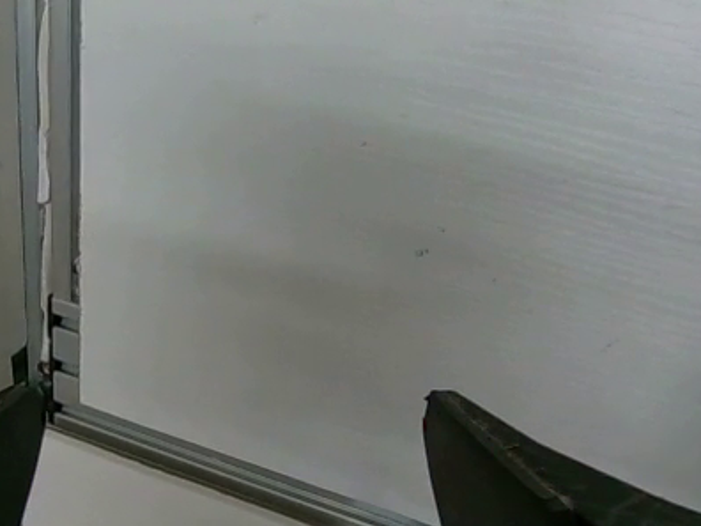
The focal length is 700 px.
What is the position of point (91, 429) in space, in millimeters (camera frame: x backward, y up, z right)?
(-367, -93, -145)

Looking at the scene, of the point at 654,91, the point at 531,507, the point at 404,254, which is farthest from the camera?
the point at 404,254

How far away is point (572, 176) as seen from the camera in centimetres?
25.9

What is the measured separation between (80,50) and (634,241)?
0.230 meters

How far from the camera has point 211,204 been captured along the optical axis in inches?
11.61

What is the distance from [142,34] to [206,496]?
8.92 inches

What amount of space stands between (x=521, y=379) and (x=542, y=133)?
99mm

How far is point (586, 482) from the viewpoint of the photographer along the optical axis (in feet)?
0.310

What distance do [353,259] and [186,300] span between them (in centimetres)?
8.3

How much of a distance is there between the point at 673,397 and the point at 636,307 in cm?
4.1

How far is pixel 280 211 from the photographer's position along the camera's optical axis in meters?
0.289

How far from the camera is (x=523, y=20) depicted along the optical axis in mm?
245

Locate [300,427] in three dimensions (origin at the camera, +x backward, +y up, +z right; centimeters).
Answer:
(-32.7, -7.9, -2.4)

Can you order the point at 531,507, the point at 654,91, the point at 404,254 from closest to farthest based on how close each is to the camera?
the point at 531,507 < the point at 654,91 < the point at 404,254

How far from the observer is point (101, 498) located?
1.211ft

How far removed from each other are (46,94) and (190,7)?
97 mm

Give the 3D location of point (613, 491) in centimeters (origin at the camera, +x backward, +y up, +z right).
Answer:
(-9.2, -3.0, 3.4)

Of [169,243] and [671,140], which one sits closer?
[671,140]

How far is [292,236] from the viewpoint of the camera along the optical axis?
0.957ft

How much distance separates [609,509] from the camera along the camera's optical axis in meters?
0.084

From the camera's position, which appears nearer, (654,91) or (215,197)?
(654,91)

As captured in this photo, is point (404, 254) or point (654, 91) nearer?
point (654, 91)

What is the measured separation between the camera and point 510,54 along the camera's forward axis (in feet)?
0.818
